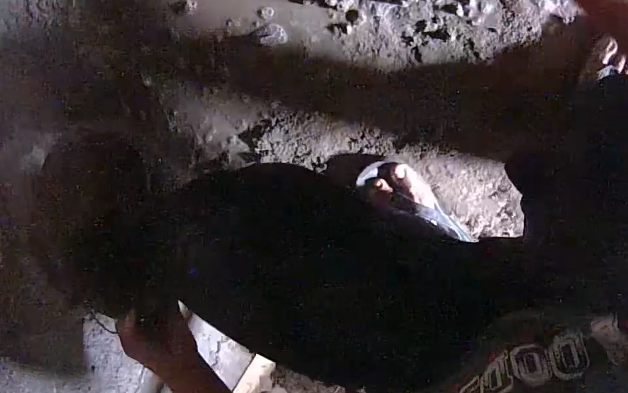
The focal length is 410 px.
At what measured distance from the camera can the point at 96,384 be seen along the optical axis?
599 millimetres

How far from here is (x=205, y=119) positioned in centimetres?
66.3

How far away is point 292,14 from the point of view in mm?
524

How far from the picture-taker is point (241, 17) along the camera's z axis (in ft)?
1.761

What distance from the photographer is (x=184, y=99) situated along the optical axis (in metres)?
0.646

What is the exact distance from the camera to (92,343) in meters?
0.622

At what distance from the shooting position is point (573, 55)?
44.5cm

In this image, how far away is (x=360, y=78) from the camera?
56.2 cm

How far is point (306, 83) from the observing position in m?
0.584
